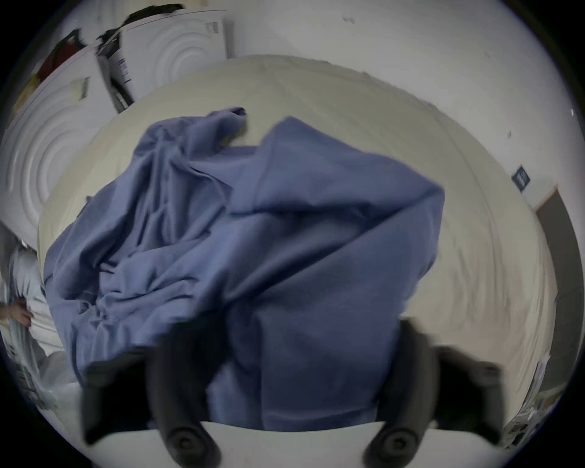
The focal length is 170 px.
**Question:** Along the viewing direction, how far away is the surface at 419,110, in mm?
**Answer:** ~242 mm

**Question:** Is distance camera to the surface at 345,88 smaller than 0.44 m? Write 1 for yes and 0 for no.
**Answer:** 1

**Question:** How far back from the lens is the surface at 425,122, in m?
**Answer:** ~0.211 m

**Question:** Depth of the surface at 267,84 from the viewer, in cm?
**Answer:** ~20.7 cm

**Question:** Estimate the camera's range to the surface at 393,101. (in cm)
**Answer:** ~23.3 cm

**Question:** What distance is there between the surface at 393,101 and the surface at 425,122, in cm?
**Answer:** ~7.5 cm

